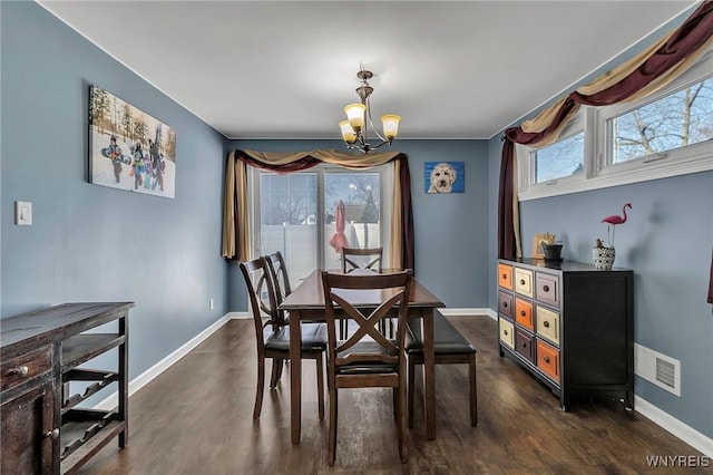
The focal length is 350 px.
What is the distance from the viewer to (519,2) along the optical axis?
1887 mm

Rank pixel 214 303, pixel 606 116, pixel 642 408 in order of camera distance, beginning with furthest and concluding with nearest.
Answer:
1. pixel 214 303
2. pixel 606 116
3. pixel 642 408

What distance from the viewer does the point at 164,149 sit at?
3016mm

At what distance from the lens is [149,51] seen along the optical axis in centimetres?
238

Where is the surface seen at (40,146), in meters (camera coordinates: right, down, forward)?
(-1.67, -0.48, 1.87)

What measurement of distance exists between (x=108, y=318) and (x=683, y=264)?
3.15m

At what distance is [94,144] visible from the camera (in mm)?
2207

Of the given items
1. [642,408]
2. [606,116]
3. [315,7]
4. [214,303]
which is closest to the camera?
[315,7]

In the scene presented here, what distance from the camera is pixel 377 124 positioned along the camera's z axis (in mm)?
4035

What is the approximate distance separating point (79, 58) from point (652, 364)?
397cm

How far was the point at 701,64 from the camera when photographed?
1967 millimetres

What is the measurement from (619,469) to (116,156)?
11.3ft

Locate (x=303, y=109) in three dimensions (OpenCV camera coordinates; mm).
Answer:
(-531, -1279, 3555)

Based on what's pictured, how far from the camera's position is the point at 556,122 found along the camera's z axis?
299 cm

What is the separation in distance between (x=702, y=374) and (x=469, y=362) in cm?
121

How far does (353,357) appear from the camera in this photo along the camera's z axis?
6.01 ft

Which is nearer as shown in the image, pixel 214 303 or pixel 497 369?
pixel 497 369

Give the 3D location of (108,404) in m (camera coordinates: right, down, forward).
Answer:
(-1.66, 1.11, 2.37)

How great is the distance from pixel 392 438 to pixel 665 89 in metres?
2.68

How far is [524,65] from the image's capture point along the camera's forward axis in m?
2.61

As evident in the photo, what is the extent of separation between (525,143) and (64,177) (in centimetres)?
373

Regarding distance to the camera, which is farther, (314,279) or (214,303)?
(214,303)

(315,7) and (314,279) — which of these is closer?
(315,7)
